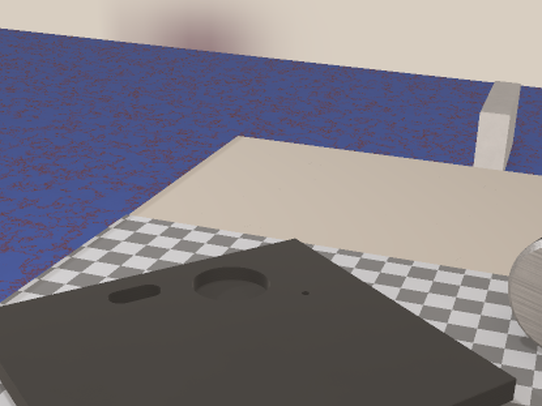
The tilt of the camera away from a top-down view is 69°.
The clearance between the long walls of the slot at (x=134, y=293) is 17 mm.
